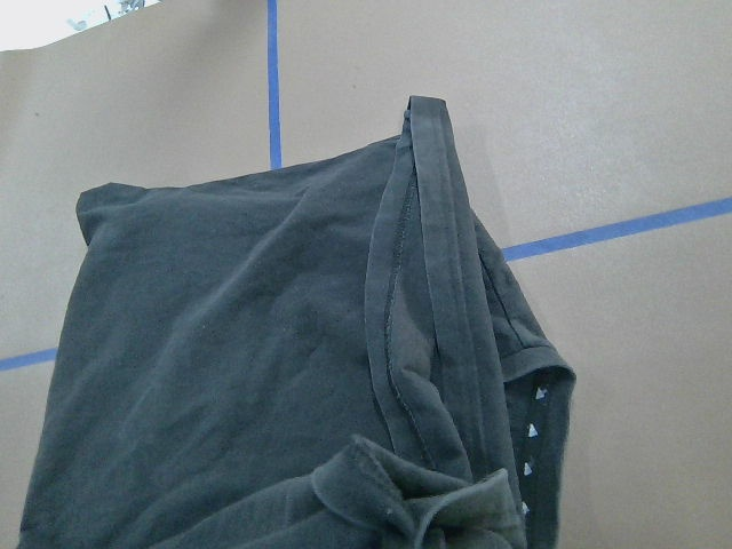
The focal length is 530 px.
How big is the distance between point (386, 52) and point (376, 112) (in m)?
0.066

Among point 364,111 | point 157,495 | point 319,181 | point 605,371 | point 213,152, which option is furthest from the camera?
point 213,152

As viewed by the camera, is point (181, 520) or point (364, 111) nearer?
point (181, 520)

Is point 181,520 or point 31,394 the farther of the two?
point 31,394

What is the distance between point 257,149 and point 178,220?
0.089 meters

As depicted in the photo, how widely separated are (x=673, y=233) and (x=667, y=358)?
0.258 feet

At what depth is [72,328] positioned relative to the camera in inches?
16.01

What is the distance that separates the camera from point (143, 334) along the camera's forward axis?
38.1cm

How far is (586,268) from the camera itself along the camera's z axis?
12.78 inches

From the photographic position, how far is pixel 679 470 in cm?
26.6

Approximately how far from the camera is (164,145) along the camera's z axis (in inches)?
18.97

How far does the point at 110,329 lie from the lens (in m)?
0.393

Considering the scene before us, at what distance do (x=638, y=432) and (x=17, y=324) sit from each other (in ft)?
1.519

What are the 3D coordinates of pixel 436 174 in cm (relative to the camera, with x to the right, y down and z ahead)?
(4.6, -6.6, 35.7)

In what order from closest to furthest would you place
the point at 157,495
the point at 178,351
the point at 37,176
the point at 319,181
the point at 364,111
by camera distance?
the point at 157,495, the point at 178,351, the point at 319,181, the point at 364,111, the point at 37,176

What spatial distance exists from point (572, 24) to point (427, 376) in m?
0.302

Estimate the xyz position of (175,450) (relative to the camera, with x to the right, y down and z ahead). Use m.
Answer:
(-0.121, 0.111, 0.332)

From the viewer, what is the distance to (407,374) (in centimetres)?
29.8

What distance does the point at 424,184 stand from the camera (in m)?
0.355

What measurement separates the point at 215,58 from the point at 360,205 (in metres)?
0.255

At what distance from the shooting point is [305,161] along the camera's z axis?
427 mm

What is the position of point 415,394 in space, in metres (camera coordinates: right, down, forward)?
(0.027, 0.067, 0.291)
